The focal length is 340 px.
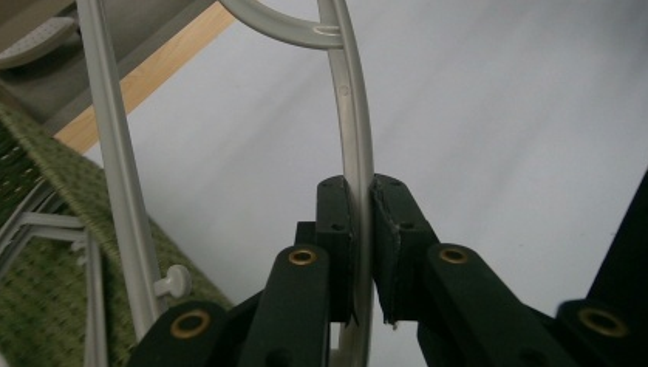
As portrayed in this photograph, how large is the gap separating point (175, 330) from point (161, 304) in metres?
0.035

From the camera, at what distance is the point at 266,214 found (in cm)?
31.9

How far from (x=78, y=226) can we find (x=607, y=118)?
1.694 feet

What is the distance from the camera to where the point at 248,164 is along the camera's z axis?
0.350m

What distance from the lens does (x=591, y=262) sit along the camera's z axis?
0.845 feet

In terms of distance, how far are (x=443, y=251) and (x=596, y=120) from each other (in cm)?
34.6

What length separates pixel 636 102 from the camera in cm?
31.7

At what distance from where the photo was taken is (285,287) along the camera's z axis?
0.061 metres

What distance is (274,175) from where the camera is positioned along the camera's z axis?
13.34 inches

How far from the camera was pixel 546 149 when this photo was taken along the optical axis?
308mm

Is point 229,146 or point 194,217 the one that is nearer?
point 194,217

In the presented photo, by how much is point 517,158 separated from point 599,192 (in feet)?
0.224

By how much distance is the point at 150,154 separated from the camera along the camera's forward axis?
37.7 centimetres

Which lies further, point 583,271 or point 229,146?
point 229,146

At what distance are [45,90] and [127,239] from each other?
179.0 cm

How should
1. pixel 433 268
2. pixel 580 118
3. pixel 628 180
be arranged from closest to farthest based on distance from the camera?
1. pixel 433 268
2. pixel 628 180
3. pixel 580 118

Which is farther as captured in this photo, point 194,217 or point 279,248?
point 194,217

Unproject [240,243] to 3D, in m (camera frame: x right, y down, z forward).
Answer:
(-0.077, 0.056, 0.309)

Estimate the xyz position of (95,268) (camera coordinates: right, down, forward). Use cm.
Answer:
(-21.2, 7.9, 30.7)

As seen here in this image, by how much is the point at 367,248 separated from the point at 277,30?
0.225 ft

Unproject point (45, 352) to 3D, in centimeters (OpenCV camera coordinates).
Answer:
(-23.8, 14.4, 28.5)

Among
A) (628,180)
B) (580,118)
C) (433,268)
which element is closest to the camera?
(433,268)

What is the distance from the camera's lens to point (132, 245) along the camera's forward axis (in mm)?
86
